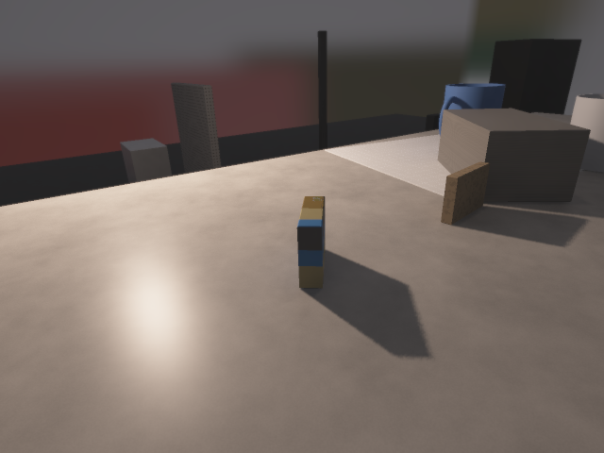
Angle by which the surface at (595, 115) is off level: 89 deg
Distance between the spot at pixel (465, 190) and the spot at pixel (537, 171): 0.104 meters
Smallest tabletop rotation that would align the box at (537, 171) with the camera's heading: 6 deg
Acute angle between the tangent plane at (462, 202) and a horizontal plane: 90 deg
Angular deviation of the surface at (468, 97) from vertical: 0 deg
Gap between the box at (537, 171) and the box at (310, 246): 0.215 meters
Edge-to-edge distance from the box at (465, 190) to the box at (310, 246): 0.136 meters
